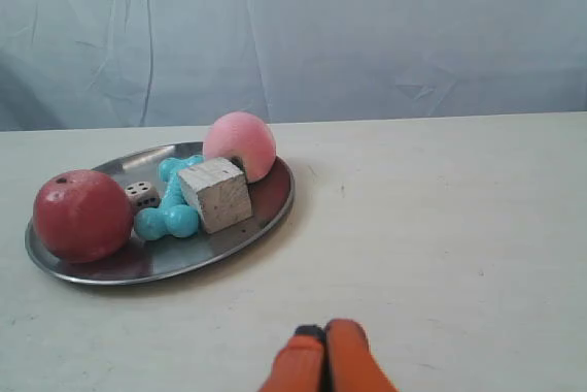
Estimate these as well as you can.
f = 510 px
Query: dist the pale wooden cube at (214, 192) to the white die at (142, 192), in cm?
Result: ~9.6 cm
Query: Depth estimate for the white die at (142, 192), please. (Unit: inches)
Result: ~20.3 in
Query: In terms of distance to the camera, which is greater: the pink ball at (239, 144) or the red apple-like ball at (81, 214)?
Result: the pink ball
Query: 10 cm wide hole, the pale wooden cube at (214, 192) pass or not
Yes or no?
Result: yes
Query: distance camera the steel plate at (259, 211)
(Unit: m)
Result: ~0.511 m
